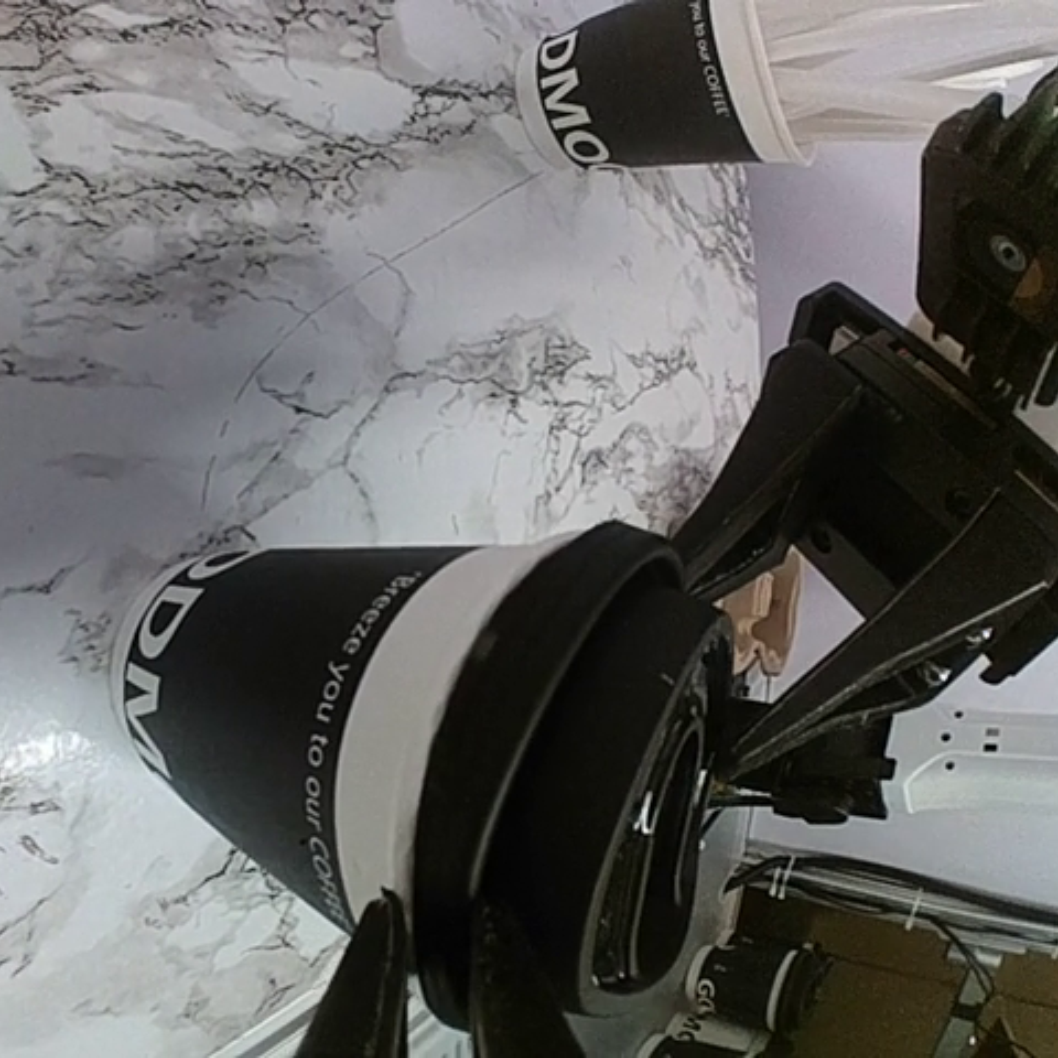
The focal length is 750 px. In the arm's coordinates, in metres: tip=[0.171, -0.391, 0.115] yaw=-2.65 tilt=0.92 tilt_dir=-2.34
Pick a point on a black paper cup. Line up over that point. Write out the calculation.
Black paper cup: at (662, 82)
Where the gripper would land: (313, 865)
Error right in the image ~ 0.185 m
Error up in the image ~ 0.190 m
Image right, in the arm's axes = (cos(yaw), sin(yaw)) = (cos(-2.65), sin(-2.65)) = (-0.882, -0.472)
Image up, in the arm's axes = (-sin(yaw), cos(yaw)) = (0.472, -0.882)
Move = error right * image right + error up * image up = 0.185 * (-0.882, -0.472) + 0.190 * (0.472, -0.882) = (-0.073, -0.255) m
Target = tip + move = (0.171, -0.391) + (-0.073, -0.255) = (0.098, -0.646) m
Length of the move = sqrt((-0.073)**2 + (-0.255)**2) = 0.265 m
Lined up before the move (within 0.02 m)? 0.265 >= 0.02, so no
